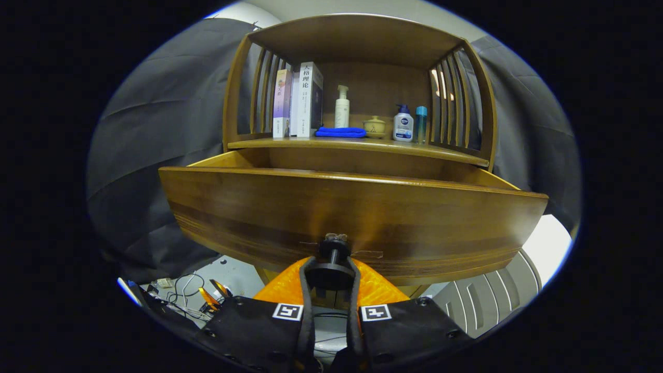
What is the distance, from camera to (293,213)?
0.14 m

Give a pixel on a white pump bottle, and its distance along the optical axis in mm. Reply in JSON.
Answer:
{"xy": [341, 106], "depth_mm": 477}

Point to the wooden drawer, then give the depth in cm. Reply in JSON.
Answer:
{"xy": [351, 213], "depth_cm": 13.2}

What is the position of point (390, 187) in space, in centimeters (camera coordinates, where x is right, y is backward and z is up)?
(4.3, -11.8, -0.1)

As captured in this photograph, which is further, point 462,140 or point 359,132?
point 359,132

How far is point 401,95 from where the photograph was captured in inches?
20.05

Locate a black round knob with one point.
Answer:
(332,266)

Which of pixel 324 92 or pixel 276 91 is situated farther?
pixel 324 92

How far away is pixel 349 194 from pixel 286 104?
42.0 centimetres

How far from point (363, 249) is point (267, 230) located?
94 mm

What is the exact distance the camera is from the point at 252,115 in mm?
384

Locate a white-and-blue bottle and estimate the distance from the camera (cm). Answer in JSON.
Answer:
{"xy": [402, 124], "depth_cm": 47.1}

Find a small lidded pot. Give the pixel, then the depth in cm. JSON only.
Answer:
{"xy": [374, 125], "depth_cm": 48.9}

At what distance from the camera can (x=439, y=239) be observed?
12.7cm

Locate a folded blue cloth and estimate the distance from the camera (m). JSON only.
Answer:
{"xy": [340, 132], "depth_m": 0.450}

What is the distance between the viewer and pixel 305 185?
0.13m

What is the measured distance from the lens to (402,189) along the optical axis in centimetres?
11.7

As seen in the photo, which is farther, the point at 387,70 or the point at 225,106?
the point at 387,70

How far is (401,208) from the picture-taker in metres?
0.12

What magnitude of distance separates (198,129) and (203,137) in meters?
0.06

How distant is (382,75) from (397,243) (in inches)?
26.18

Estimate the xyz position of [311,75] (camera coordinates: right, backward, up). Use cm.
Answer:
(-5.7, -37.4, 35.6)

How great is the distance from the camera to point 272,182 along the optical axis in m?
0.13
